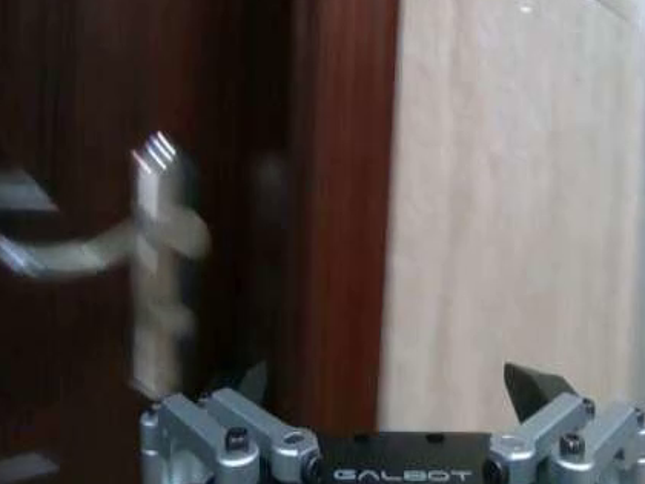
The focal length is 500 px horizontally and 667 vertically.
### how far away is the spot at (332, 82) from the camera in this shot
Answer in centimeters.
Around 33.5cm.

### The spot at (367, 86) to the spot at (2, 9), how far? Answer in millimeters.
Best guess: 239mm.

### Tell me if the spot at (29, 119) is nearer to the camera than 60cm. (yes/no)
Yes

